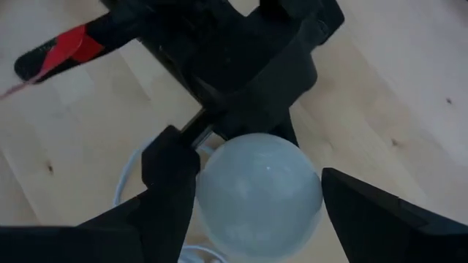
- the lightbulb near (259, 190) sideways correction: 0.1 cm left
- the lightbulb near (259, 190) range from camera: 9.8 cm
